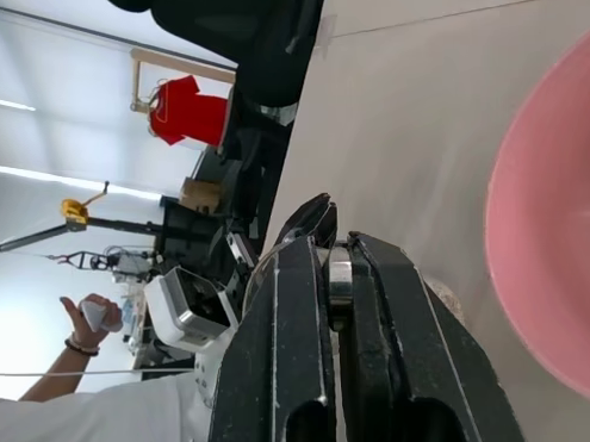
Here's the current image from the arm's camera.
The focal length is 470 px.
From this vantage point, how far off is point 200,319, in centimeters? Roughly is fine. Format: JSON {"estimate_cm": 33}
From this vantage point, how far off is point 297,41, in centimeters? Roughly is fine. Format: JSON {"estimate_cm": 91}
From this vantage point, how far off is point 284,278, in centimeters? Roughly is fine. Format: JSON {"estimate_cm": 8}
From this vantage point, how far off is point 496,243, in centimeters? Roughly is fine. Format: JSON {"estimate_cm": 20}
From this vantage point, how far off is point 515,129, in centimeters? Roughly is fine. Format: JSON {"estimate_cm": 20}
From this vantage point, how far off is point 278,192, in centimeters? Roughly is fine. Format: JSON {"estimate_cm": 72}
